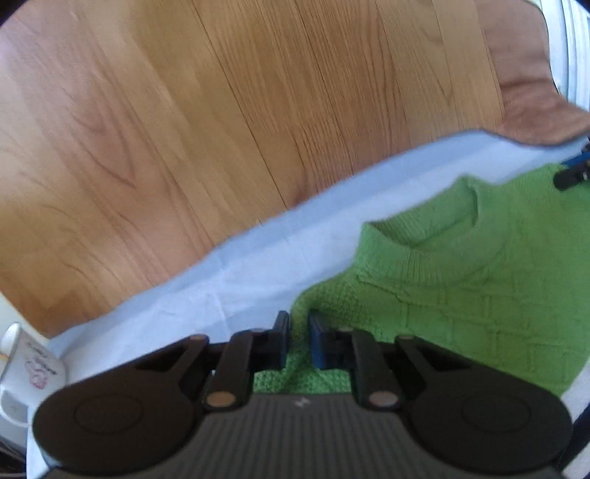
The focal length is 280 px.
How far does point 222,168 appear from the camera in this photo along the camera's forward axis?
267 mm

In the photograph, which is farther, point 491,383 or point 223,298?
point 223,298

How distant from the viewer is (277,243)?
28.1cm

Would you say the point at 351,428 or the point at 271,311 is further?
the point at 271,311

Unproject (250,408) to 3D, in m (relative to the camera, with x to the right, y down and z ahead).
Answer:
(-0.012, 0.036, 0.055)

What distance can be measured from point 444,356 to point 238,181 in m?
0.259

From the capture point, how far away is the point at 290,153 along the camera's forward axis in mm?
283

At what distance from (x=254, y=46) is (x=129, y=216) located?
0.218m

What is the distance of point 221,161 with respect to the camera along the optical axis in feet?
0.859

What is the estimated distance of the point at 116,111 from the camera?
0.188 metres

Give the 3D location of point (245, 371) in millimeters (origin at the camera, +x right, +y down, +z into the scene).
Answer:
(-16, 33, 71)

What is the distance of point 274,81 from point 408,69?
0.547 ft

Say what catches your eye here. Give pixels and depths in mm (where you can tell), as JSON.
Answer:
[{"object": "white mug", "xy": [26, 365]}, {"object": "wooden headboard", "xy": [221, 129], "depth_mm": 243}, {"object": "yoke", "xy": [461, 295]}]

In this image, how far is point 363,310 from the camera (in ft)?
0.553

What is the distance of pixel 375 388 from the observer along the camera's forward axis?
0.062 m

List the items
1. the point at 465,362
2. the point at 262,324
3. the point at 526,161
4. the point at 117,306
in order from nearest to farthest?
the point at 465,362, the point at 262,324, the point at 526,161, the point at 117,306

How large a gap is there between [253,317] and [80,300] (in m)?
0.264

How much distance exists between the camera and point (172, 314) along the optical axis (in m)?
0.257
